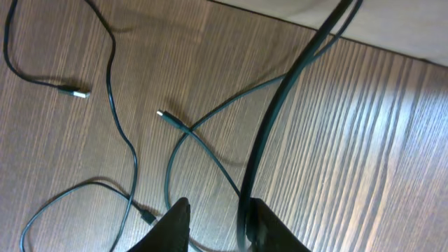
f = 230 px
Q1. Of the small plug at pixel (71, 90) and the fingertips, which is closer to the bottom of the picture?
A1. The fingertips.

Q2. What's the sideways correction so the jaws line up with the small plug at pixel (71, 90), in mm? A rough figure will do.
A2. Left by 168 mm.

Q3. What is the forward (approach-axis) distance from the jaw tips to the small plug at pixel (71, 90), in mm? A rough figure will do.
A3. 170 mm.

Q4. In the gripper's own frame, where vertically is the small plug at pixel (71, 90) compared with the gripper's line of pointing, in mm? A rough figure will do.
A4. Up by 3 mm.

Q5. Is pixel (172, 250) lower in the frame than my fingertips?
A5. Yes.

